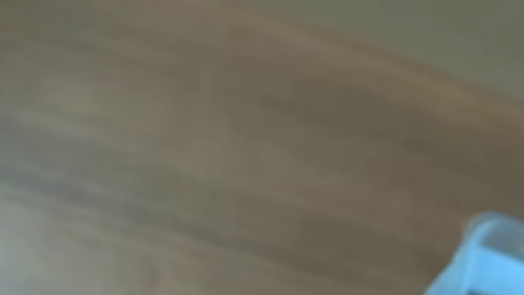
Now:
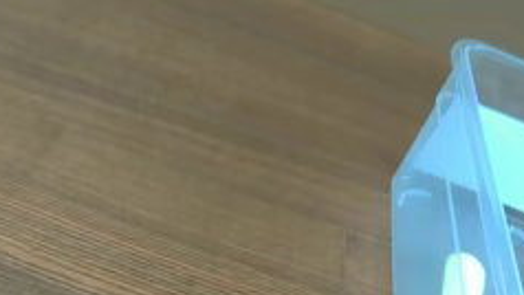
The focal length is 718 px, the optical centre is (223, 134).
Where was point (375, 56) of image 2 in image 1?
[448, 128]
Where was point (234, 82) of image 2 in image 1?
[304, 192]
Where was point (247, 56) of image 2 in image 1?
[321, 156]
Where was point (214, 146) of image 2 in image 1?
[277, 273]
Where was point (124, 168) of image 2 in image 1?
out of view
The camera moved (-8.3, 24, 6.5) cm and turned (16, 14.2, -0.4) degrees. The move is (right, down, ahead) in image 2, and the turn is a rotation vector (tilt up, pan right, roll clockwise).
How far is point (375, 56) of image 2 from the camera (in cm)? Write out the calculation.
Same point in image 1: (448, 128)
Lens distortion: small
Without the rotation = (448, 128) rotated by (-16, -14.2, 0.4) degrees = (266, 331)
Parallax in y = 331 − 56 = 275 px
Pixels from centre = 331 − 134 = 197 px
Depth = (focal length × move down − pixels from centre × move ahead) / parallax = (718 × 24 − 197 × 6.5) / 275 = (17232 − 1280.5) / 275 = 15951.5 / 275 = 58.0 cm
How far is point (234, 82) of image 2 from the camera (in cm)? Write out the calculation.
Same point in image 1: (304, 192)
Lens distortion: small
Without the rotation = (304, 192) rotated by (-16, -14.2, 0.4) degrees = (122, 406)
Parallax in y = 406 − 82 = 324 px
Pixels from centre = 406 − 134 = 272 px
Depth = (focal length × move down − pixels from centre × move ahead) / parallax = (718 × 24 − 272 × 6.5) / 324 = (17232 − 1768) / 324 = 15464 / 324 = 47.7 cm
